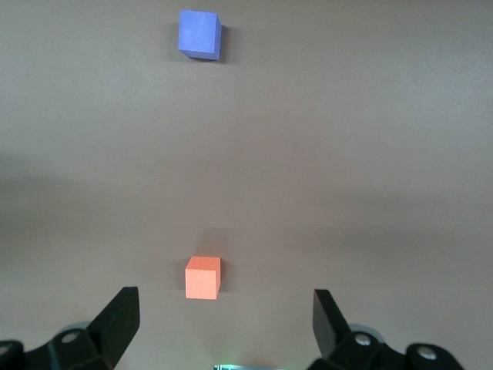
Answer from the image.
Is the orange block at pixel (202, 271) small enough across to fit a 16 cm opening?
Yes.
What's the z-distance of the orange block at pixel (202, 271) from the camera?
58 cm.
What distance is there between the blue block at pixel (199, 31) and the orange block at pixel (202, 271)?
43 cm.
